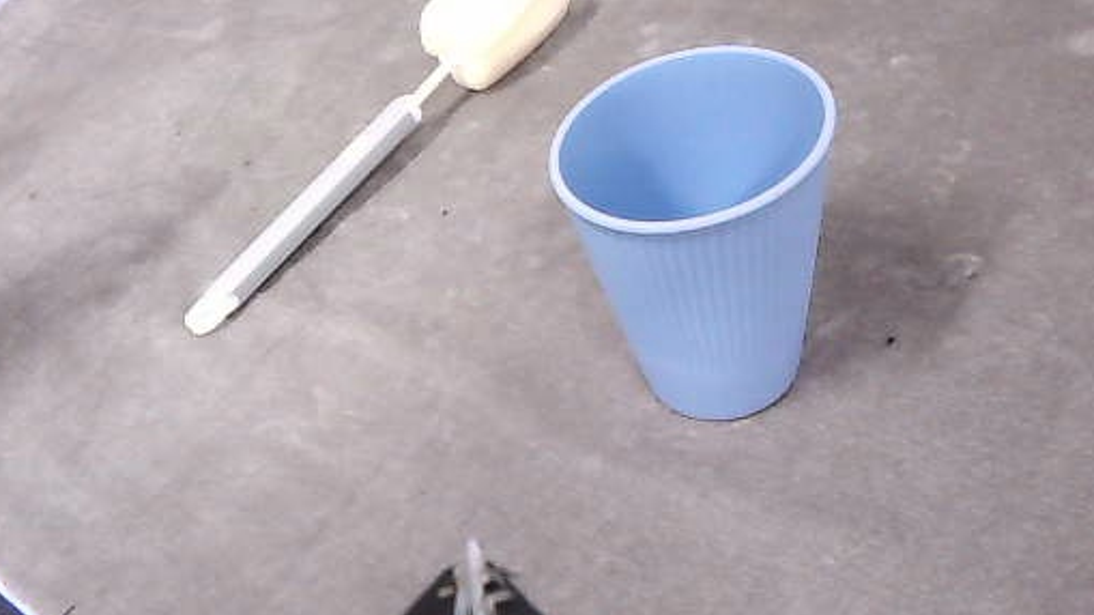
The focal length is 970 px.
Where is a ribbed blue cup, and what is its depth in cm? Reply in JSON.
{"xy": [693, 162], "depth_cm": 33.4}
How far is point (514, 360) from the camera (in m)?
0.40
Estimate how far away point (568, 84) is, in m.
0.50
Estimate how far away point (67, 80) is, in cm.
67.3
